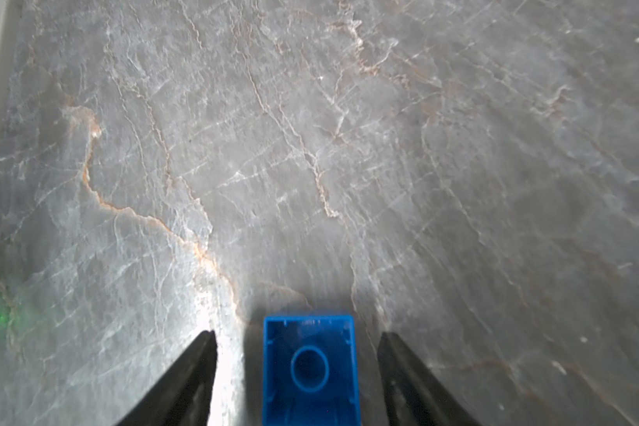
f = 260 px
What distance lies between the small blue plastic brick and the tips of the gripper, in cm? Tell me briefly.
Looks like 1.4 centimeters.
